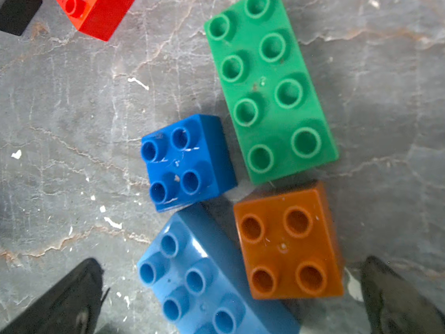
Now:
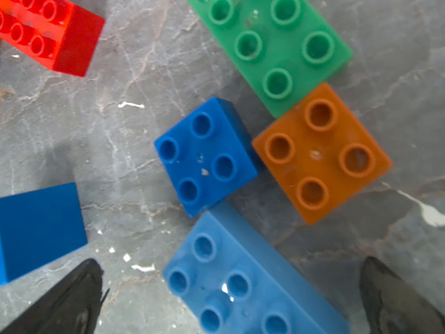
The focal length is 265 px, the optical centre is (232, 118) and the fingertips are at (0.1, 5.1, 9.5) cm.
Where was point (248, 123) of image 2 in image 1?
[230, 140]
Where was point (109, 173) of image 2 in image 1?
[106, 134]
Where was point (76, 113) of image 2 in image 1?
[93, 71]
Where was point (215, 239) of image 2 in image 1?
[178, 239]
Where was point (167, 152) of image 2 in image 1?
[148, 152]
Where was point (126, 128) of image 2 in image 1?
[129, 102]
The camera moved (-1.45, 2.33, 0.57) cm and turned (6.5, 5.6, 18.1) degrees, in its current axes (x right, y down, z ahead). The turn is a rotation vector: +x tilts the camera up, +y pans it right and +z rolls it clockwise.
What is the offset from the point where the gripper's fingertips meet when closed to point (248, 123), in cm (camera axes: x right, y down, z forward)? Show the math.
Match in image 1: (230, 140)
Lens distortion: small
With the camera's turn undone = (230, 140) rotated by (-6.5, -5.6, -18.1) degrees = (216, 174)
Disparity in y = 174 − 123 = 51 px
Pixels from centre = 174 − 118 = 56 px
Depth = (focal length × move down − pixels from centre × move ahead) ÷ disparity = (265 × 2.33 − 56 × 0.57) ÷ 51 = (617.45 − 31.92) ÷ 51 = 585.53 ÷ 51 = 11.5 cm
Right of the camera = (x − centre x) × depth ÷ focal length = (248 − 232) × 11.5 ÷ 265 = 0.7 cm
Down from the camera = (y − centre y) × depth ÷ focal length = (123 − 118) × 11.5 ÷ 265 = 0.2 cm
From the fingertips = (right, down, depth) − fingertips = (0.7, 0.2, 11.5) − (0.1, 5.1, 9.5) = (0.6, -4.9, 2.0) cm
If I closed now, would that point be between the fingertips? no
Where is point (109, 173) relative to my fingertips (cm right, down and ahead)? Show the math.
Match in image 1: (106, 134)
Lens distortion: small
With the camera's turn undone = (106, 134) rotated by (-6.5, -5.6, -18.1) degrees = (87, 212)
Disparity in y = 212 − 173 = 39 px
Pixels from centre = 212 − 118 = 94 px
Depth = (focal length × move down − pixels from centre × move ahead) ÷ disparity = (265 × 2.33 − 94 × 0.57) ÷ 39 = (617.45 − 53.58) ÷ 39 = 563.87 ÷ 39 = 14.5 cm
Right of the camera ≈ -6.7 cm
Down from the camera ≈ 2.8 cm
From the fingertips = (right, down, depth) − fingertips = (-6.7, 2.8, 14.5) − (0.1, 5.1, 9.5) = (-6.8, -2.3, 5.0) cm
If I closed now, would that point be between the fingertips? no
